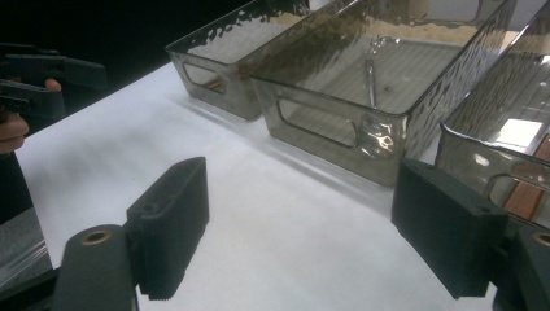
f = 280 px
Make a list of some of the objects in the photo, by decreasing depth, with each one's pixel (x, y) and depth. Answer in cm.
clear gray plastic bin: [370, 88]; 33.5 cm
clear gray plastic bin: [214, 62]; 30.8 cm
clear gray plastic bin: [496, 143]; 23.8 cm

